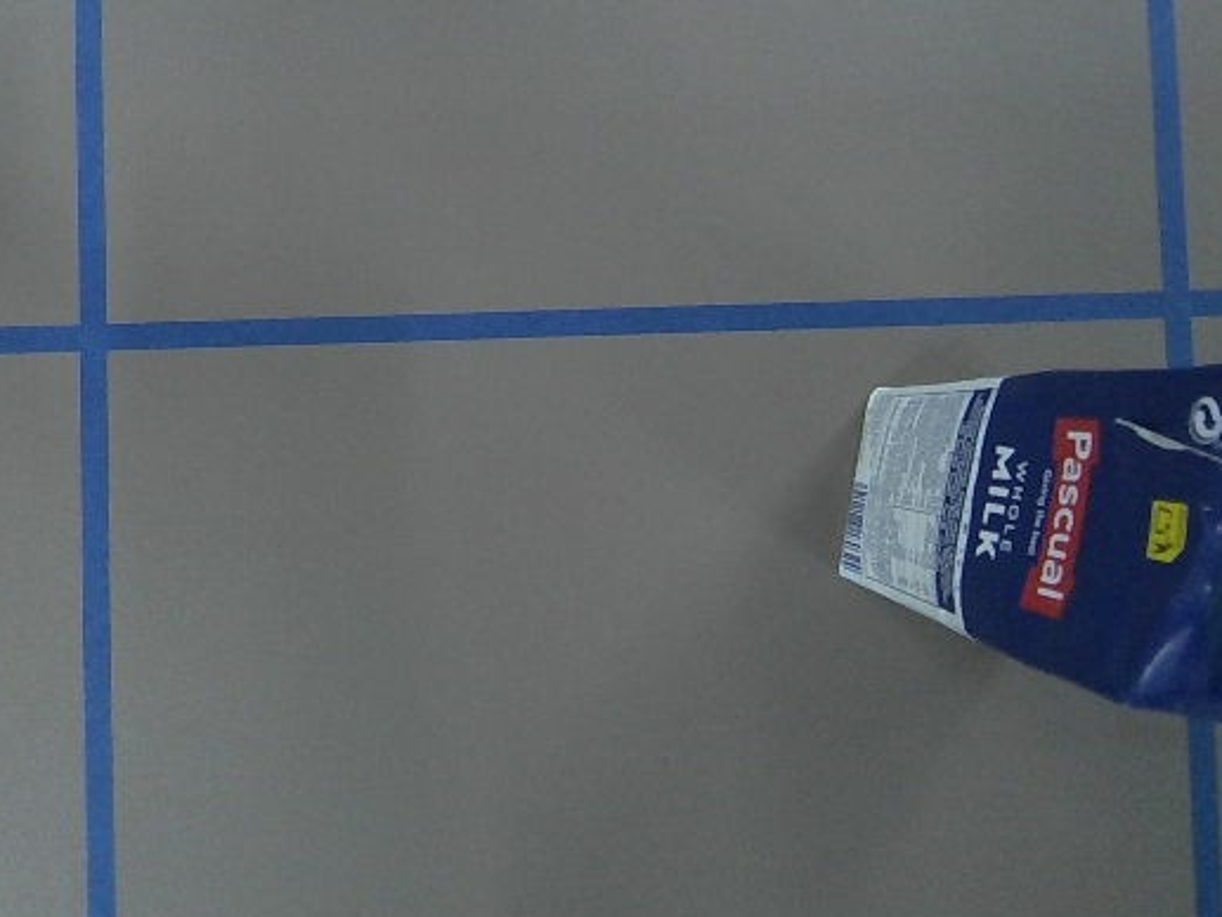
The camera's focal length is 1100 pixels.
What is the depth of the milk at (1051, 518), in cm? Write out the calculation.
Physical size ≈ 7.5 cm
Opposite edges: (1051, 372), (1051, 674)
Size in the image = 674 - 372 = 302 px
Distance from the camera = focal length · physical size / size in the image = 1100 · 7.5 / 302 = 27.3 cm
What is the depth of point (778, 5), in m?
0.413
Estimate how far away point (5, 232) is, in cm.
41.0
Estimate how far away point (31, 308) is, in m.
0.409
